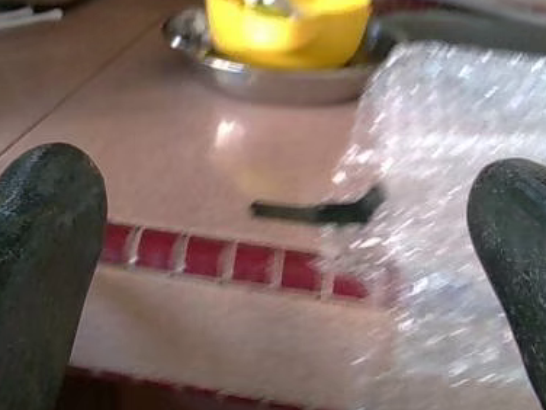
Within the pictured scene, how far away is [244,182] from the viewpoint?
282mm

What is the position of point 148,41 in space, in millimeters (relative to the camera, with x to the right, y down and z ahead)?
(-97, -127, 442)

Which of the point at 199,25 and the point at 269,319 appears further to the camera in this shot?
the point at 199,25

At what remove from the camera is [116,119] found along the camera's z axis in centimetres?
32.7

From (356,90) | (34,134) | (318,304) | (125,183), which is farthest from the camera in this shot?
(356,90)

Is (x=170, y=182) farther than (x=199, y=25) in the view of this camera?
No

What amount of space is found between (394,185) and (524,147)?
0.071 meters

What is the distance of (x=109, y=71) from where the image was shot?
0.385m

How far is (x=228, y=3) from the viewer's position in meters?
0.335

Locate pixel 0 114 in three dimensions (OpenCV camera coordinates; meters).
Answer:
(-0.157, -0.052, 0.326)

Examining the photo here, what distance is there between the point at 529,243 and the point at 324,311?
151 mm

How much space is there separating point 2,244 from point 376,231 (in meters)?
0.184

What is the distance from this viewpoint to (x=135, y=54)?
416 mm

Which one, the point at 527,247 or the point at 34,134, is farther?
the point at 34,134

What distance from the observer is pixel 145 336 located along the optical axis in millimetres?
258

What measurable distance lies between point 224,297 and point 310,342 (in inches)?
1.52

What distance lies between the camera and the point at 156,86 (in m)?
0.371

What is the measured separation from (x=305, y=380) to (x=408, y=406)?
0.141ft

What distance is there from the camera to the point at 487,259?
98 mm

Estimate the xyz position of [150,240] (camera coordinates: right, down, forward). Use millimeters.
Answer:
(-52, 15, 244)

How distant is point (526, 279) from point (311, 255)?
15.6cm

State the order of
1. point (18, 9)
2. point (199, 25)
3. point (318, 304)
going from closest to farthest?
point (318, 304), point (199, 25), point (18, 9)

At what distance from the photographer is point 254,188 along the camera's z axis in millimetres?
278
